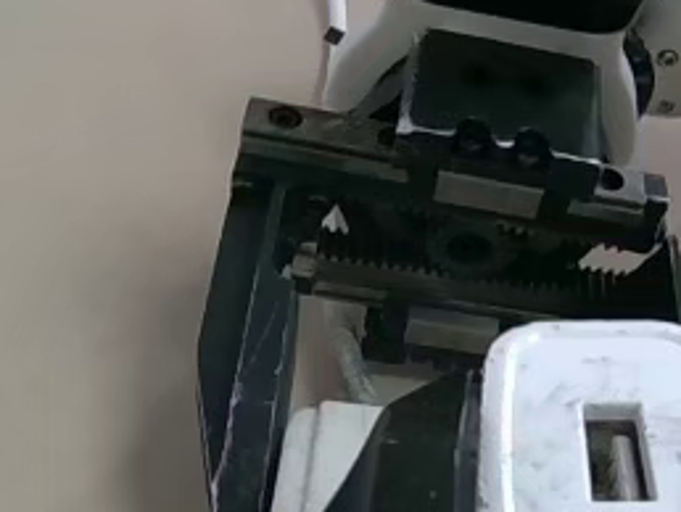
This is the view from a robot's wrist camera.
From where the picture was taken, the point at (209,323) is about 7 in away.
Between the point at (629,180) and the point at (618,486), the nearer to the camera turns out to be the point at (618,486).
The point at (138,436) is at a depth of 8 in.
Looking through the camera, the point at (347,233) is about 8 in away.
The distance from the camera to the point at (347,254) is 8 in.
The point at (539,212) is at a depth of 7 in.
